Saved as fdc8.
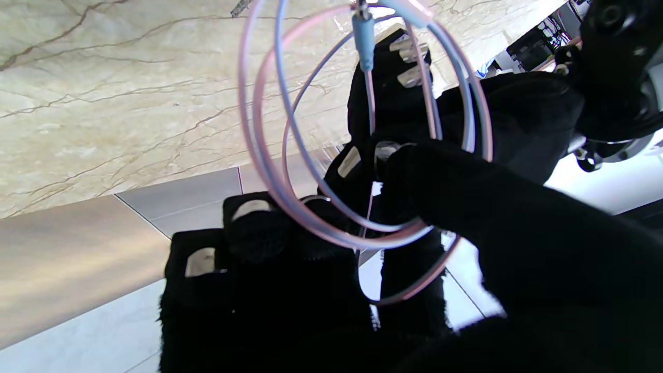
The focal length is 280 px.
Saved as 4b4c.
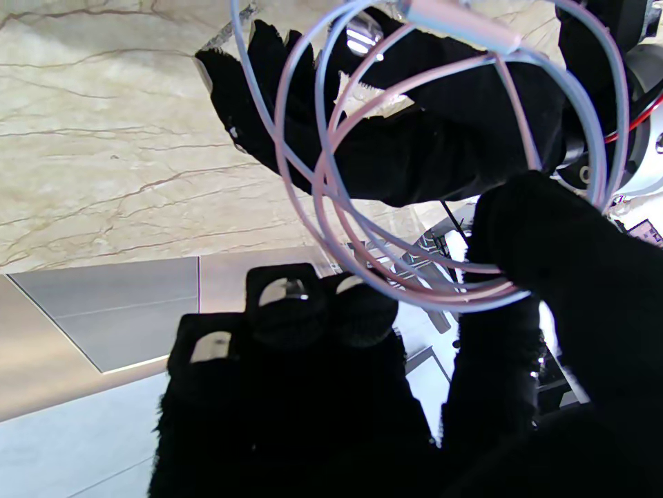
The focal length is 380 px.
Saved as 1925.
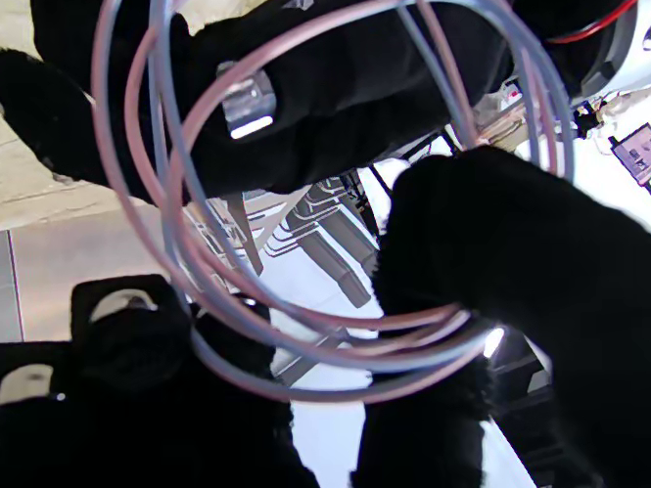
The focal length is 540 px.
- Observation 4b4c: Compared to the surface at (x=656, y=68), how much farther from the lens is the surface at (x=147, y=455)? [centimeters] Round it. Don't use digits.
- twenty-seven centimetres
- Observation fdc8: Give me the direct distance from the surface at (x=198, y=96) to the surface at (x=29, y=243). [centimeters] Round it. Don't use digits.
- twenty-seven centimetres
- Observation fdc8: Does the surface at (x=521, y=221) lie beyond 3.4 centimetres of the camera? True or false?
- true
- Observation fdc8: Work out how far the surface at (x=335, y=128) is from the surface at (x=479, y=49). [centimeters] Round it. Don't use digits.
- thirty-seven centimetres
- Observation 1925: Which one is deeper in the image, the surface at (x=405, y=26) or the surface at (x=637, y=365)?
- the surface at (x=405, y=26)
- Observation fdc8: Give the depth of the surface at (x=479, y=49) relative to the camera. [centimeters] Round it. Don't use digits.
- sixty-two centimetres
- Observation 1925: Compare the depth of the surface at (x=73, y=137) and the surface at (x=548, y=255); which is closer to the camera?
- the surface at (x=548, y=255)
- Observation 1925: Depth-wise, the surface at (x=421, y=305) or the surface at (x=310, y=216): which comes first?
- the surface at (x=421, y=305)
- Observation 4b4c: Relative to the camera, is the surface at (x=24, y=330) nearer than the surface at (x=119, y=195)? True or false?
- false
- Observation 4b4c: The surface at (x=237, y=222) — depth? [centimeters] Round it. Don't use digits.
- forty-nine centimetres
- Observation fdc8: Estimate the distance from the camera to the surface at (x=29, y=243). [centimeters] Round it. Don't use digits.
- thirty-three centimetres
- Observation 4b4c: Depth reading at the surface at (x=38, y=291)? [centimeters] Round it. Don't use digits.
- forty-three centimetres
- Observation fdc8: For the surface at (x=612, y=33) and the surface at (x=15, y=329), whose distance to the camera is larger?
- the surface at (x=15, y=329)
